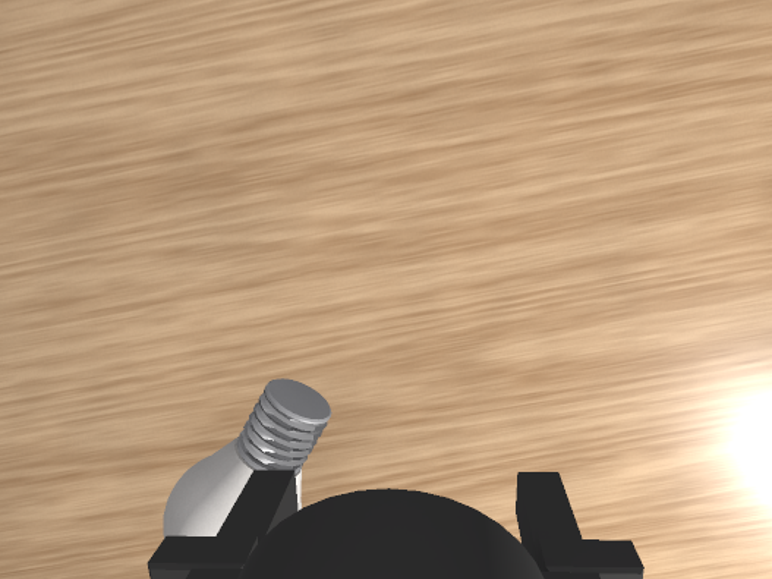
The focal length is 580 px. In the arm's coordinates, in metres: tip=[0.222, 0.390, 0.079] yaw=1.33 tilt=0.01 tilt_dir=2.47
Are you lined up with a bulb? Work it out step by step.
Bulb: pixel (260, 446)
Where the gripper would land: (414, 405)
Error right in the image ~ -0.052 m
Error up in the image ~ 0.001 m
Image right, in the arm's axes = (cos(yaw), sin(yaw)) = (cos(1.33), sin(1.33)) = (0.238, 0.971)
Image up, in the arm's axes = (-sin(yaw), cos(yaw)) = (-0.971, 0.238)
Move = error right * image right + error up * image up = -0.052 * (0.238, 0.971) + 0.001 * (-0.971, 0.238) = (-0.013, -0.050) m
Goal = tip + move = (0.222, 0.390) + (-0.013, -0.050) = (0.209, 0.340) m
Length of the move = sqrt((-0.013)**2 + (-0.050)**2) = 0.052 m
Lined up (within 0.02 m)? 0.052 >= 0.02, so no
